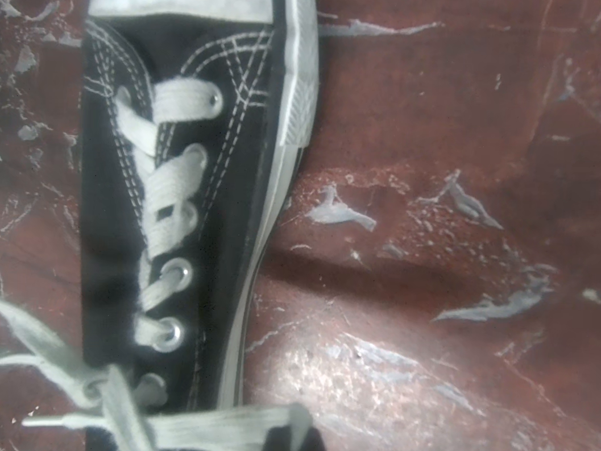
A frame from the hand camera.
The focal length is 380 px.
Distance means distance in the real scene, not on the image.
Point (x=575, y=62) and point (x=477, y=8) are 3.3 centimeters apart.
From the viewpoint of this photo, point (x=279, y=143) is 12.2 centimeters away.
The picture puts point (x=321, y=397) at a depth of 15.5 centimeters.
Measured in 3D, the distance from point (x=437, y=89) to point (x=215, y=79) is 7.4 centimeters.
